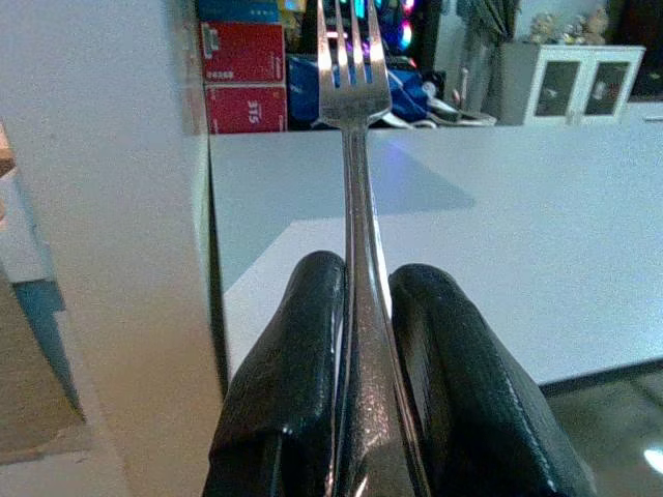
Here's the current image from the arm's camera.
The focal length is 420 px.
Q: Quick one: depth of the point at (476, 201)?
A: Close to 54.4 cm.
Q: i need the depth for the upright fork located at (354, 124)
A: Depth: 13.3 cm.
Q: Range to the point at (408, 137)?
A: Around 86.4 cm.
